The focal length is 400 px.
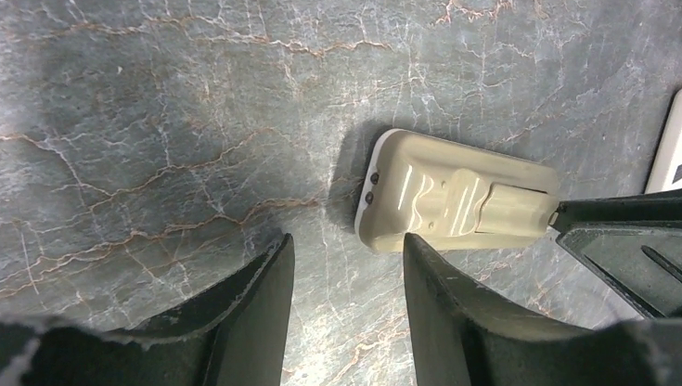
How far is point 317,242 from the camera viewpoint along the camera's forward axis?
0.161 m

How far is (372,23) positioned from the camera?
143 mm

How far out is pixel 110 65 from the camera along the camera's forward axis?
0.104m

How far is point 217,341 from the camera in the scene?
0.065 metres

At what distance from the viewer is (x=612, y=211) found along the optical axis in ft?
0.657

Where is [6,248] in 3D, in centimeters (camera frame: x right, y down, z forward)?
(-8.6, 1.4, 10.4)

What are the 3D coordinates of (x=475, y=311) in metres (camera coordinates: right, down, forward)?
(0.026, 0.023, 0.078)

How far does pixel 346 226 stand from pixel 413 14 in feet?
0.286

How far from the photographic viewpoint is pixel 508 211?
0.615 feet

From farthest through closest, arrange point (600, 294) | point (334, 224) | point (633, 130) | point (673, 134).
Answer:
point (600, 294), point (673, 134), point (633, 130), point (334, 224)

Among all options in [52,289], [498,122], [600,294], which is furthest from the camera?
[600,294]

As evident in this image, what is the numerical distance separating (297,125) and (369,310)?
0.100 meters

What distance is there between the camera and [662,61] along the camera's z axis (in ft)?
0.967

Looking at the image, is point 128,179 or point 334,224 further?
point 334,224

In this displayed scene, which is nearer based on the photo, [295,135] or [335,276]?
[295,135]

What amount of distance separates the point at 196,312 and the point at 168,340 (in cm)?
2.7

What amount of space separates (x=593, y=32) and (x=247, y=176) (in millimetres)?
219

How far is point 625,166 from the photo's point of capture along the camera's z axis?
318mm

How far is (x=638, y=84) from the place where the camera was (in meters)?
0.284

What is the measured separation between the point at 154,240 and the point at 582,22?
23.9 centimetres

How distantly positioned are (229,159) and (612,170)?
0.997 feet

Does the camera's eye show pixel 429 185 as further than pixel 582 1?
No

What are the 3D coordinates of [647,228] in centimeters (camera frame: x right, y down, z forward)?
(13.9, 1.6, 17.6)
